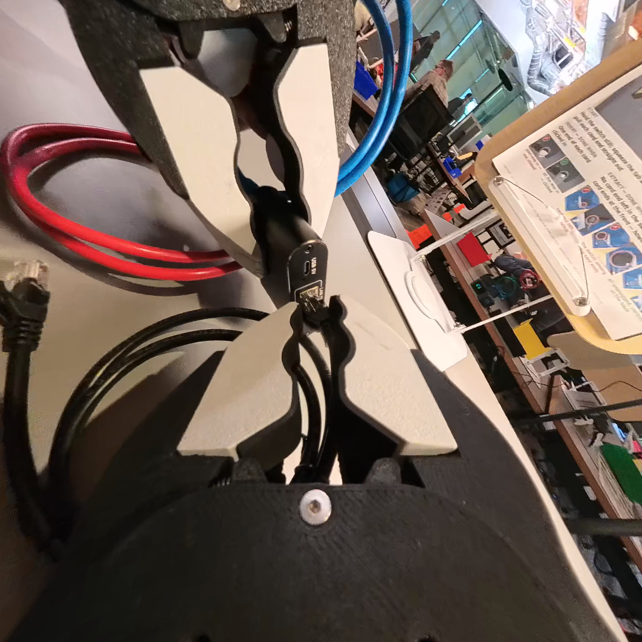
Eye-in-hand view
Is pixel [185, 15] farther from the camera than pixel [332, 72], or is it the other way around? Tell me briefly.
Farther: pixel [332, 72]
What's the camera depth reading for pixel [392, 391] in cm? Tell me briefly.
Roughly 7.8 cm.
Estimate depth: pixel [538, 401]. Measure in cm. Tell me briefly.
Roughly 129.2 cm from the viewpoint.
Length of the straight line joining pixel [595, 103] and pixel [185, 15] in cm? Tell me briefly.
approx 49.0 cm
